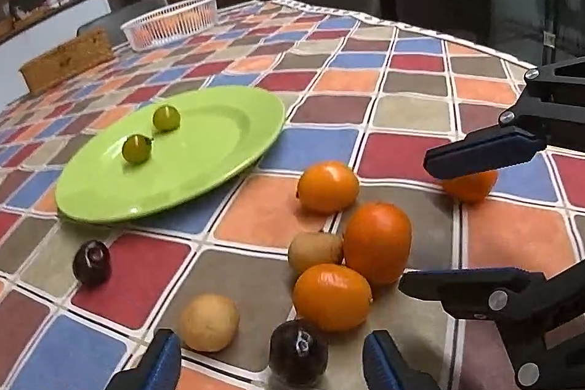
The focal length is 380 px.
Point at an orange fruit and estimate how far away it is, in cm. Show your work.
Pixel: (331, 295)
Edge pixels: (295, 285), (369, 310)
Size in the image = √((369 − 295)² + (310 − 285)²) = 78 px
Physical size ≈ 3.4 cm
Distance = focal length × physical size ÷ size in the image = 380 × 3.4 ÷ 78 = 16.6 cm
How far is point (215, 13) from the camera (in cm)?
83.4
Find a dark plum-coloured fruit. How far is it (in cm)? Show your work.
Pixel: (297, 350)
Edge pixels: (270, 351), (328, 353)
Size in the image = √((328 − 270)² + (353 − 351)²) = 58 px
Physical size ≈ 2.3 cm
Distance = focal length × physical size ÷ size in the image = 380 × 2.3 ÷ 58 = 15.1 cm
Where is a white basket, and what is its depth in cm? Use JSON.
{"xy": [157, 28], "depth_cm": 75.0}
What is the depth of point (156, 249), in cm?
24.3
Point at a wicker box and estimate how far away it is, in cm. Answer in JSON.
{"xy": [82, 53], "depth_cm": 81.7}
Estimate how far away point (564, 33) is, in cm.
85.9
